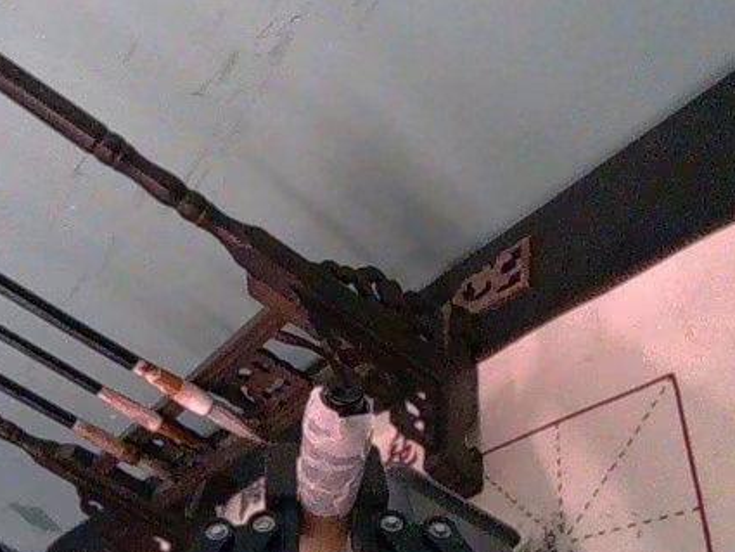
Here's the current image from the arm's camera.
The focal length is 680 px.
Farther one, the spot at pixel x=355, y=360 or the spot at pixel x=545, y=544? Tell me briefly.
It's the spot at pixel x=355, y=360.
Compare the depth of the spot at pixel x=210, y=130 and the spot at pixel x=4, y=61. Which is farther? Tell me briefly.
The spot at pixel x=210, y=130 is the farther one.
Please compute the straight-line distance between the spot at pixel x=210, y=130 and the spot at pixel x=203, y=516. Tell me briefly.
It's about 26.9 cm.
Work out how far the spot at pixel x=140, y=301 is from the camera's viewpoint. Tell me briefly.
50.5 cm or so.
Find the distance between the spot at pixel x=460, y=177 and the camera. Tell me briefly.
That's 38.4 cm.
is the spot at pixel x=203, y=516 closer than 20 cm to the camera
No.
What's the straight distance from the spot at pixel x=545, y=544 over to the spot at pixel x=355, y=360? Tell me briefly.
10.0 cm
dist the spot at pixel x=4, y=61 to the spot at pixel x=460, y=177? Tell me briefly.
Roughly 23.8 cm.
